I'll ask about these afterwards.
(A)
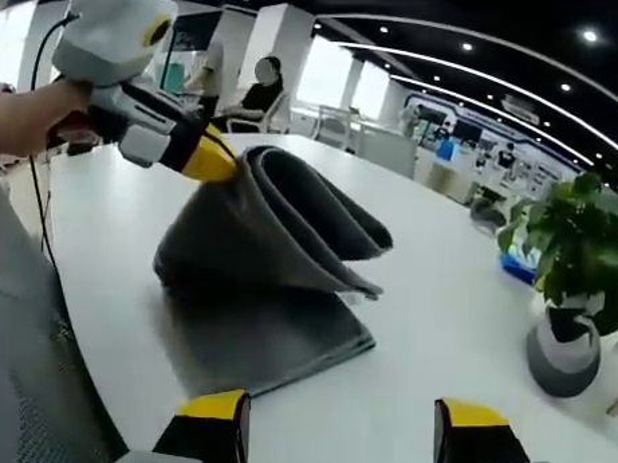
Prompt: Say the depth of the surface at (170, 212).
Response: 0.435 m

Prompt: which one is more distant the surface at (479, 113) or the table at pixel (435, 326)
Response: the surface at (479, 113)

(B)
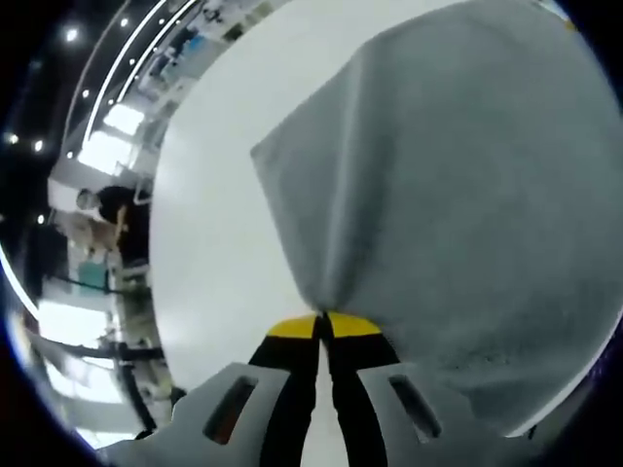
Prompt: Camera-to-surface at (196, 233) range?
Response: 0.247 m

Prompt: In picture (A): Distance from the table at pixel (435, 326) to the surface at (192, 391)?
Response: 0.291 m

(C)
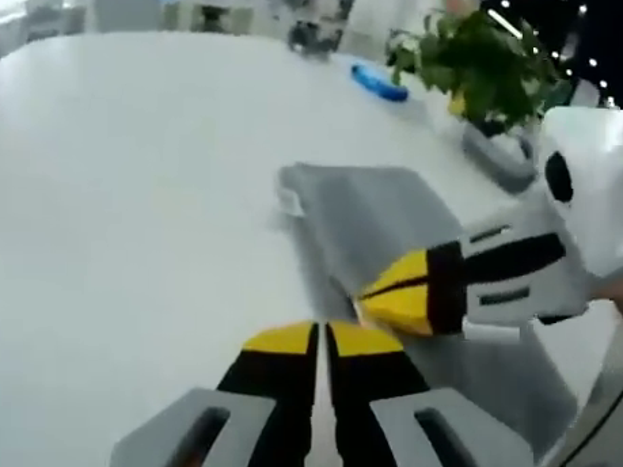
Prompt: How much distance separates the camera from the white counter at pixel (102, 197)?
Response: 0.205 m

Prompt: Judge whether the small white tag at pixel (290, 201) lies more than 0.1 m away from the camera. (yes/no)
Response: yes

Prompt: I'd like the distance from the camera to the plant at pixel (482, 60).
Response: 0.399 m

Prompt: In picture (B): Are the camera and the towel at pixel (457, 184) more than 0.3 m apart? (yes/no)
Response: no

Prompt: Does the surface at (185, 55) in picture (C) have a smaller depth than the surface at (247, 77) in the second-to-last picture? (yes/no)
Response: no

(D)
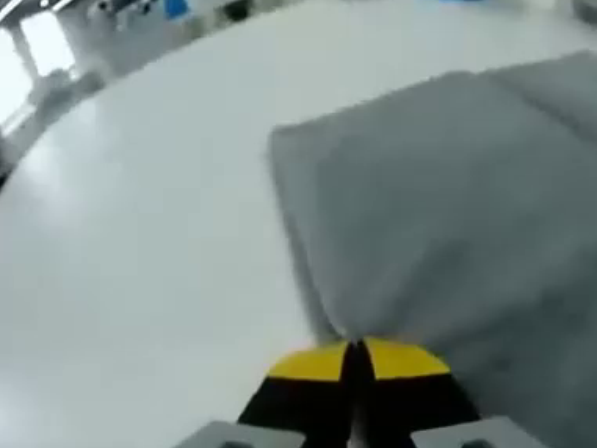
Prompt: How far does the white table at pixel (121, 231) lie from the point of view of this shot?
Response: 0.256 m

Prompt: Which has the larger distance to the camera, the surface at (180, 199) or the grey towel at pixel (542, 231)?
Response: the surface at (180, 199)

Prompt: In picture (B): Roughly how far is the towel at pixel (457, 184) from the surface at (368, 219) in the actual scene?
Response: 0.067 m

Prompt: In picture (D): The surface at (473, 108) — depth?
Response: 0.188 m

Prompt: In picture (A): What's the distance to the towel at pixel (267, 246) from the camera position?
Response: 0.223 m

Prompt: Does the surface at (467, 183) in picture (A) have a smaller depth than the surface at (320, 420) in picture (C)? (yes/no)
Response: no

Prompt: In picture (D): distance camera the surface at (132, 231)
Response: 0.250 m

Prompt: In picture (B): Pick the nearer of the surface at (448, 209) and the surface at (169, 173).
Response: the surface at (448, 209)

